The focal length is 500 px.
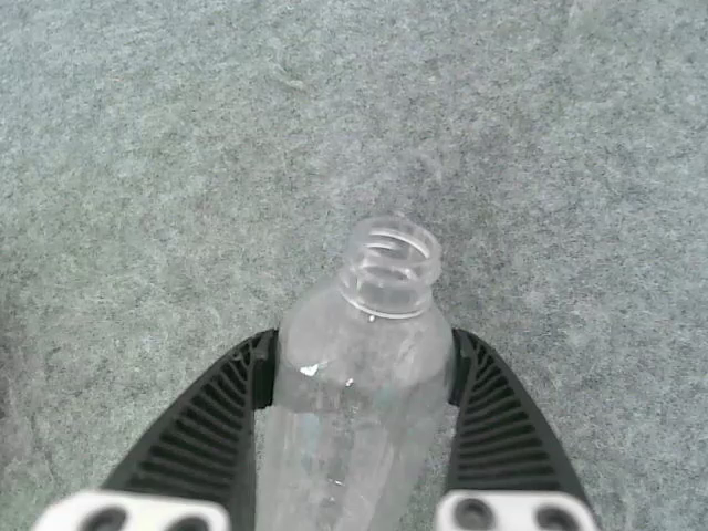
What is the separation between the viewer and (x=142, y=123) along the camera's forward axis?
29.8 cm

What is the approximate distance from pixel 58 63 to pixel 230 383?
0.316 meters

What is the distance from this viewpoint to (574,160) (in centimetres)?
25.4

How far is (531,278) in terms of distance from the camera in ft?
0.777

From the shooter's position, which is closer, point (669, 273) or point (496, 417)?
point (496, 417)

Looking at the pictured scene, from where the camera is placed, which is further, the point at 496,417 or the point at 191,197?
the point at 191,197

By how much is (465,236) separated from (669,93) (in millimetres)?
132

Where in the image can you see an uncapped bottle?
(387, 260)

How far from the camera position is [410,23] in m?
0.296

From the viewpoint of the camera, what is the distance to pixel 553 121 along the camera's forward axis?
0.263 metres

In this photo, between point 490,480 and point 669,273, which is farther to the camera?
point 669,273

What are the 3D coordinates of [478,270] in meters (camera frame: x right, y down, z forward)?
(0.055, 0.002, 0.241)

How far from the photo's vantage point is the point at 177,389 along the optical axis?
0.241 metres

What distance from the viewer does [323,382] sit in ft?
0.418

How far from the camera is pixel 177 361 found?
246mm

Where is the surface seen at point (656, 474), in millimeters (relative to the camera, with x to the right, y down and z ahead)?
(119, 84, 203)

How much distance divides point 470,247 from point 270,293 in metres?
0.103

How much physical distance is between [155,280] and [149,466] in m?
0.194
